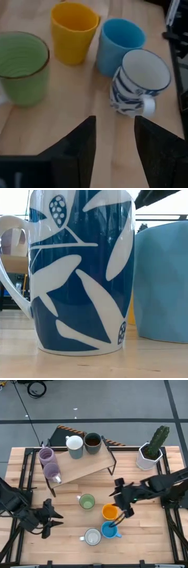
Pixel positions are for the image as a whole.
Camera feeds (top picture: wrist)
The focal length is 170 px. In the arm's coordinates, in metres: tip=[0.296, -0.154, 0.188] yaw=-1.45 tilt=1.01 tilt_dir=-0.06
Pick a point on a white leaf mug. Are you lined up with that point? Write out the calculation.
White leaf mug: pixel (139, 83)
Going straight down, the gripper lands at: (74, 179)
Error right in the image ≈ 0.076 m
Error up in the image ≈ 0.126 m
Image right, in the arm's axes = (cos(yaw), sin(yaw)) = (cos(-1.45), sin(-1.45)) = (0.121, -0.993)
Image up, in the arm's axes = (-sin(yaw), cos(yaw)) = (0.993, 0.121)
Move = error right × image right + error up × image up = 0.076 × (0.121, -0.993) + 0.126 × (0.993, 0.121) = (0.134, -0.060) m
New position = tip + move = (0.296, -0.154) + (0.134, -0.060) = (0.430, -0.214) m
Length of the move = √(0.134² + (-0.060)²) = 0.147 m
Lined up (within 0.02 m)? 0.147 ≥ 0.02, so no
